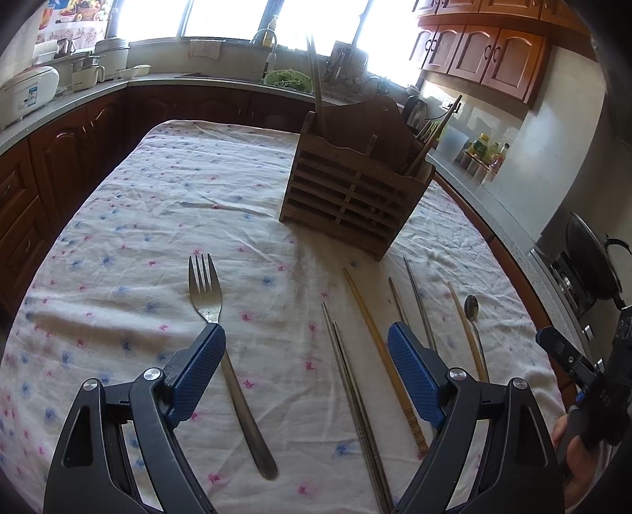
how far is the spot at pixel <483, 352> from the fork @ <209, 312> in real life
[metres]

Around 0.333 metres.

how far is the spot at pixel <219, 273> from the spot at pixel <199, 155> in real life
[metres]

Around 0.280 metres.

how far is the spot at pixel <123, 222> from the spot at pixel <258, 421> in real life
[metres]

Around 0.253 metres.

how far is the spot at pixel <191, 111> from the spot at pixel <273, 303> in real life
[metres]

Around 1.258 metres.

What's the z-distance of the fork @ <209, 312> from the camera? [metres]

Depth: 0.192 metres.

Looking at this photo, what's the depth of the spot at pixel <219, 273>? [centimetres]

About 22.3 centimetres.

